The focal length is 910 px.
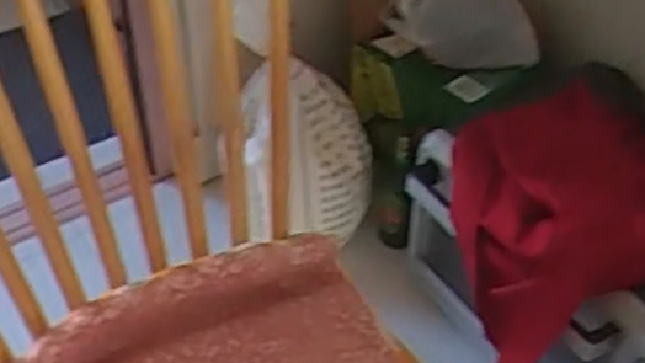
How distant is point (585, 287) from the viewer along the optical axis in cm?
108.9

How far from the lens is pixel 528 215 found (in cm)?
118.0

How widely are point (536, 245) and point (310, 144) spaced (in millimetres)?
451

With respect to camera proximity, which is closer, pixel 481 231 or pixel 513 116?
pixel 481 231

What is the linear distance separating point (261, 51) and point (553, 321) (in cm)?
59.9

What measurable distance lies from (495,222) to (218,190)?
62.1cm

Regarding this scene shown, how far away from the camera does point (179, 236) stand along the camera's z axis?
5.776 feet

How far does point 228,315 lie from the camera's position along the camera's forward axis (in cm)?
92.1

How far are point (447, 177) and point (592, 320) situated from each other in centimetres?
29.5

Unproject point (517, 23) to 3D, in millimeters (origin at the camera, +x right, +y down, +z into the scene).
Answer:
(296, -239, 1395)

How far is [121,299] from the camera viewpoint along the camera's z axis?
2.831ft

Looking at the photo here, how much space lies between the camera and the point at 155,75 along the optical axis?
129.4 cm

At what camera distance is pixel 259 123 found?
4.767 ft

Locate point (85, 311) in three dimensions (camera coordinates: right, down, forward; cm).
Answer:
(-22.2, 12.2, 85.2)

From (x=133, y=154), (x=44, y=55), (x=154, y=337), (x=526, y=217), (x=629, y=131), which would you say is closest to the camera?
(x=44, y=55)

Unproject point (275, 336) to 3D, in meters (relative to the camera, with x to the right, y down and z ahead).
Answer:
(-0.048, 0.156, 0.914)

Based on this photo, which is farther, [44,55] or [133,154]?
[133,154]

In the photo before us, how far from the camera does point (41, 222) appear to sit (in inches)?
34.18

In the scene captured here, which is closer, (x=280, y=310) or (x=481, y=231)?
(x=280, y=310)

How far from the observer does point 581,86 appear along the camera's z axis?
1415mm

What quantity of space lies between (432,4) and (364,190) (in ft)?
1.054

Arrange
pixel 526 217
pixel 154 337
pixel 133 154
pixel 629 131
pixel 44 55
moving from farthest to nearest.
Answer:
1. pixel 629 131
2. pixel 526 217
3. pixel 133 154
4. pixel 154 337
5. pixel 44 55

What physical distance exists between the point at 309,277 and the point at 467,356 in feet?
1.900
